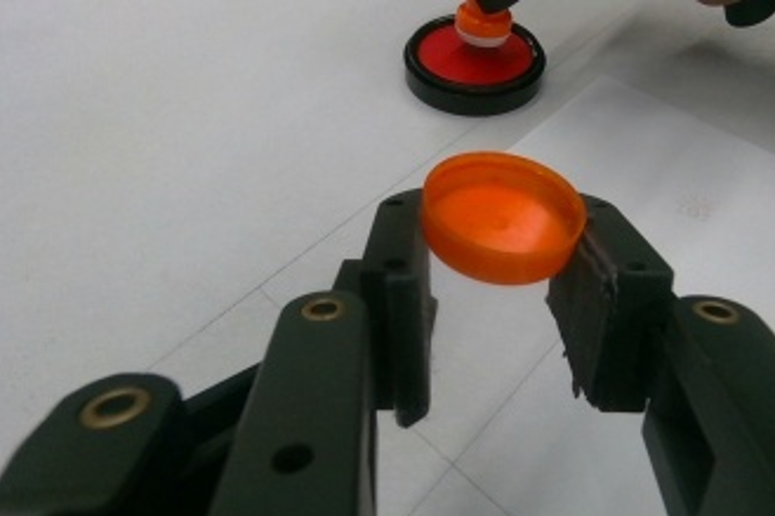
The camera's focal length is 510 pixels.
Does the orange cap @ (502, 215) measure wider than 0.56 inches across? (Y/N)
Y
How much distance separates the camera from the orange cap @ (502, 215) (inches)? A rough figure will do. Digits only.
4
